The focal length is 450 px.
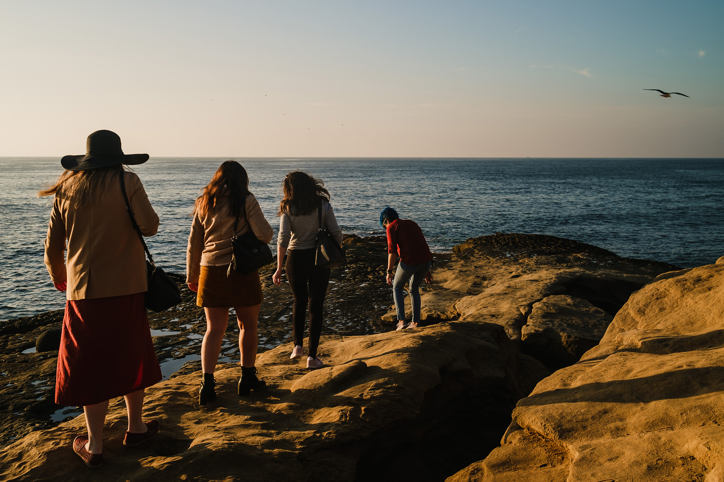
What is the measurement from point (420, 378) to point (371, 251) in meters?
10.6

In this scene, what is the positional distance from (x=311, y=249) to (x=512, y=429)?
2.40 metres

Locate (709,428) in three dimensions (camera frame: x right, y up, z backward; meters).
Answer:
(1.82, -0.98, -2.37)

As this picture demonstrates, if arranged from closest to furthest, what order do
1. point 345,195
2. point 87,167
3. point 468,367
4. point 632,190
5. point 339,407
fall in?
point 87,167 < point 339,407 < point 468,367 < point 345,195 < point 632,190

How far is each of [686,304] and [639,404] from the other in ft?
7.50

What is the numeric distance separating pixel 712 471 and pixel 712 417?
57cm

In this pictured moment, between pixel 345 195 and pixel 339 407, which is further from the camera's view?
pixel 345 195

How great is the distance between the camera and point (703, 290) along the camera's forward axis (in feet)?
14.9

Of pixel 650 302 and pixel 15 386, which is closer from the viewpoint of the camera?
pixel 650 302

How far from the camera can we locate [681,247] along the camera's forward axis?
1945cm

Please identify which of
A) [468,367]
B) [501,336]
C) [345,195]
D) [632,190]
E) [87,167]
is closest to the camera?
[87,167]

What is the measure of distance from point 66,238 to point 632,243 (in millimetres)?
22416

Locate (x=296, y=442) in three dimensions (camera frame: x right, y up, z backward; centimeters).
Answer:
(-46, -140, -316)

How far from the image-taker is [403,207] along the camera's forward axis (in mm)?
33531

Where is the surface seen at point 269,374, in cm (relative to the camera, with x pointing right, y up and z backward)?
(-92, -133, -448)

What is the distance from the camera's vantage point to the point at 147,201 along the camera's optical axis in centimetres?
296

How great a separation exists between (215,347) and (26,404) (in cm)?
352

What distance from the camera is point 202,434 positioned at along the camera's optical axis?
3271 millimetres

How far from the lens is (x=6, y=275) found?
13852 mm

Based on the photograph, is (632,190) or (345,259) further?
(632,190)

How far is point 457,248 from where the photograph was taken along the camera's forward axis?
1591 centimetres

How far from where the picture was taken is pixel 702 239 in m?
20.8

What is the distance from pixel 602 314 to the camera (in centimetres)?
671
